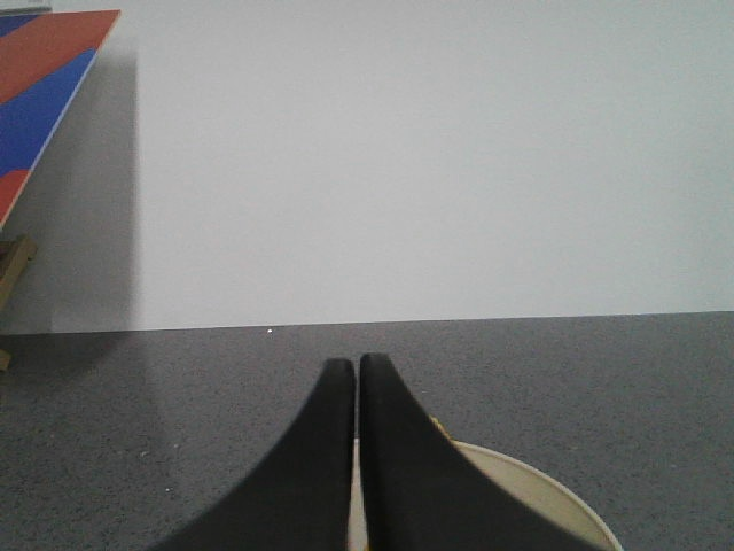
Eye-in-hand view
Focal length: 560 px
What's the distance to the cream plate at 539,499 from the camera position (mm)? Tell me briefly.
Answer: Depth: 312 mm.
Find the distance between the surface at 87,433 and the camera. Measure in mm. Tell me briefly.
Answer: 440 mm.
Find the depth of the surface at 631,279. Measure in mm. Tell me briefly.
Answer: I'd estimate 644 mm.
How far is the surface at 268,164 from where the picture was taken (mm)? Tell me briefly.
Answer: Its depth is about 611 mm.
